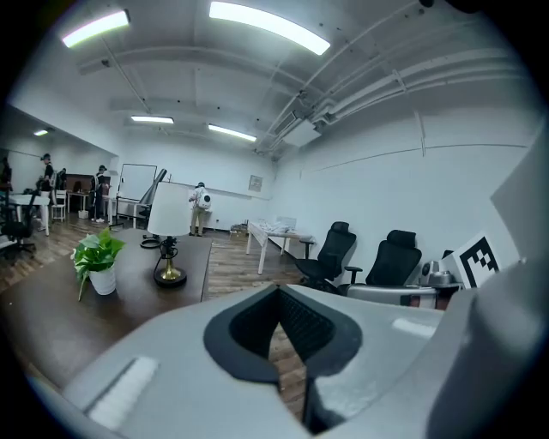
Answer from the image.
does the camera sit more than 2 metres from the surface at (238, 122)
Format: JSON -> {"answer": true}
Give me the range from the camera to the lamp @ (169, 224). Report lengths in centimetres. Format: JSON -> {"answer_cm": 34.4}
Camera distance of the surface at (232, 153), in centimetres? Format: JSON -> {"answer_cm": 390.3}
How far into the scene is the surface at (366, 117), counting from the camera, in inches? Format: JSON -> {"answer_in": 57.7}
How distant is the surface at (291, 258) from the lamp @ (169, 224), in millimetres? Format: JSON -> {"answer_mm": 2898}
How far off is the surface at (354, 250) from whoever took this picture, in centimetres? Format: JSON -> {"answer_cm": 160.0}
